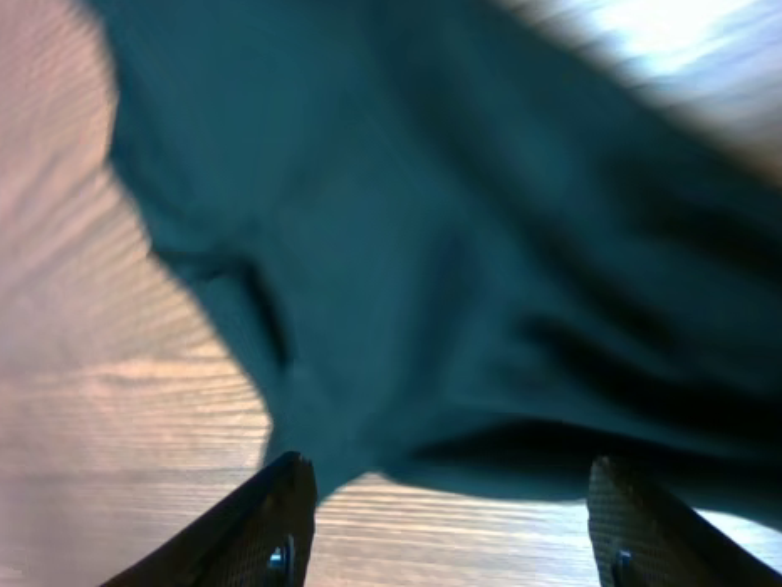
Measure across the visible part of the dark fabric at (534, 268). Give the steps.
Actual size ~ 17.3 cm
Opposite edges: (501, 495), (567, 55)
Apparent size = sqrt((567 - 501)**2 + (495 - 55)**2) = 445 px
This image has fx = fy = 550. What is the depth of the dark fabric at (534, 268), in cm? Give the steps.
Depth = focal length * actual size / apparent size = 550 * 17.3 / 445 = 21.4 cm
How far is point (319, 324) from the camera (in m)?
0.242
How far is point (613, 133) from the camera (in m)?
0.174
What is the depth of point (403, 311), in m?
0.220
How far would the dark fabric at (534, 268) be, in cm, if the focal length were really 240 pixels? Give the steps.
Depth = focal length * actual size / apparent size = 240 * 17.3 / 445 = 9.3 cm
